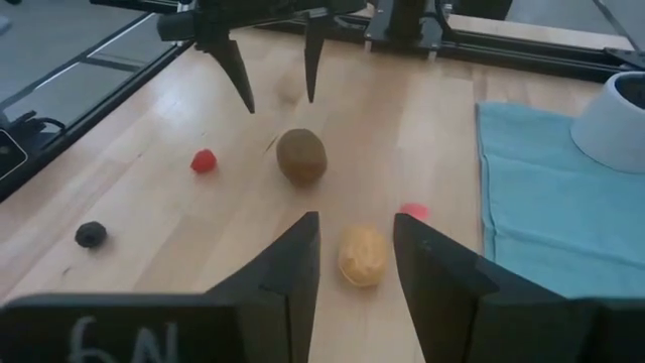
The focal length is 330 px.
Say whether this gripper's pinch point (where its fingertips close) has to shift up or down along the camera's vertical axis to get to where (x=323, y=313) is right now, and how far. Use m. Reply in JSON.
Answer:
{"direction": "down", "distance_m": 0.090}

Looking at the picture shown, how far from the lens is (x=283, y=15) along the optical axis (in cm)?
29.5

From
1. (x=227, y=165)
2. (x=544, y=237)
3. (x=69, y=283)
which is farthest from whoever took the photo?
(x=227, y=165)

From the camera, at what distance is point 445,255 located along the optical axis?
0.242 feet

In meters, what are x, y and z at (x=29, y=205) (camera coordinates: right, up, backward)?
(-0.297, -0.026, -0.332)

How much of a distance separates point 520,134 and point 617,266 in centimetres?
18.3

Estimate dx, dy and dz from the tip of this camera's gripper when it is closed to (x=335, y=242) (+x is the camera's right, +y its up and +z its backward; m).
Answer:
(0.003, -0.041, -0.203)

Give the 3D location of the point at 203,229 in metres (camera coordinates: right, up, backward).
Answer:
(-0.114, -0.048, -0.318)

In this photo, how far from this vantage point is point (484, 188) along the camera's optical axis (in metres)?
0.357

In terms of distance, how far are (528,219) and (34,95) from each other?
259.7 cm

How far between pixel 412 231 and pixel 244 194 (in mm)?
280

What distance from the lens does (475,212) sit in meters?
0.338

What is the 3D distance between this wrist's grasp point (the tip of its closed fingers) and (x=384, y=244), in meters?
0.176

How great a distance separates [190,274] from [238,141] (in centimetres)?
17.5

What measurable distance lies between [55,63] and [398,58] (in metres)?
2.684

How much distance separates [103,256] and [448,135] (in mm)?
401

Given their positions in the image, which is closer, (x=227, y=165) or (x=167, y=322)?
(x=167, y=322)

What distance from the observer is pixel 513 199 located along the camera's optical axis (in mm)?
347

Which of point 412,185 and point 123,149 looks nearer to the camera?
point 412,185

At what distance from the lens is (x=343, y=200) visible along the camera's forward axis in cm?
34.6

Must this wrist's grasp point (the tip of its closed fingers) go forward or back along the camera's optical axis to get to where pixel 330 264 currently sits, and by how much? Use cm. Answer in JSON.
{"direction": "forward", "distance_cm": 18.7}

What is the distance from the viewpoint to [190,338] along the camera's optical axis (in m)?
0.037

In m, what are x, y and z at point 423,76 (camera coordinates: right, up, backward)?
(0.160, 0.161, -0.511)

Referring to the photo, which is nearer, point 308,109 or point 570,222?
point 570,222

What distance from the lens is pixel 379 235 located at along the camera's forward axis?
282mm

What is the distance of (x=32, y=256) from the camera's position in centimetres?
29.4

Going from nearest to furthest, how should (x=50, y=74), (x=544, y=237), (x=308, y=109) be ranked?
(x=544, y=237) < (x=308, y=109) < (x=50, y=74)
